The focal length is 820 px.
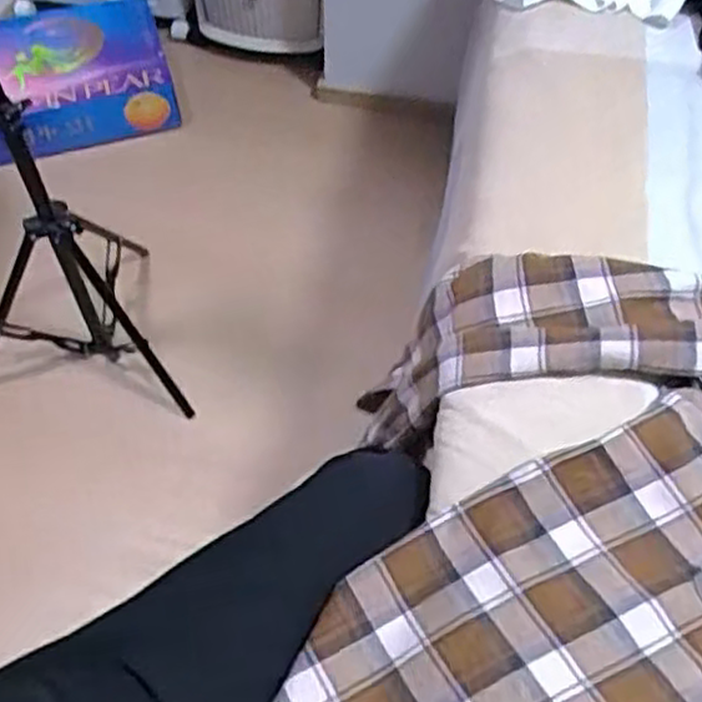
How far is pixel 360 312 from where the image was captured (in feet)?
4.71

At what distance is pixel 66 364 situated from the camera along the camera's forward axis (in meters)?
1.34

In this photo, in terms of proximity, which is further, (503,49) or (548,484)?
(503,49)

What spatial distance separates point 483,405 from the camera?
620 millimetres

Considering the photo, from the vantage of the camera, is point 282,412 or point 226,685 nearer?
point 226,685

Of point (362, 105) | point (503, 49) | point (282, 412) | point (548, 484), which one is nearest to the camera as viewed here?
point (548, 484)

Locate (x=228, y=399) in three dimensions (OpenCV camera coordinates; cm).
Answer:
(-19.3, 7.4, 131.3)

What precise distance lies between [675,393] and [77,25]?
173.9 cm

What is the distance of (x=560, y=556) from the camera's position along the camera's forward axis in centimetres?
54.5

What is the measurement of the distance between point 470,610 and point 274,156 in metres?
1.23

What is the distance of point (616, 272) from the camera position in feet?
2.08

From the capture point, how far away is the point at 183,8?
2.05 m

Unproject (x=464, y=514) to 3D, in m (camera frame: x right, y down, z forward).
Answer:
(0.076, 0.107, 0.560)

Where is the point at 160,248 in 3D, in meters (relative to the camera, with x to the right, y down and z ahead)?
(-0.356, -0.193, 1.516)

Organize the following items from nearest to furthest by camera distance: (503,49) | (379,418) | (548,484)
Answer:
(548,484) < (379,418) < (503,49)

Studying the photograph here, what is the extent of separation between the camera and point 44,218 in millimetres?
1079

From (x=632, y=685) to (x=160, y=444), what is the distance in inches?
35.18

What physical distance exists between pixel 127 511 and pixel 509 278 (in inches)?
30.35

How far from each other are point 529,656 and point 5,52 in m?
1.75

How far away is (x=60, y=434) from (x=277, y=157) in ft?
2.22

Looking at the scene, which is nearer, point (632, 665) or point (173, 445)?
point (632, 665)

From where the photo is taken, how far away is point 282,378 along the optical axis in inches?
51.54

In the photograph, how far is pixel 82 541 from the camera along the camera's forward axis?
3.910 ft
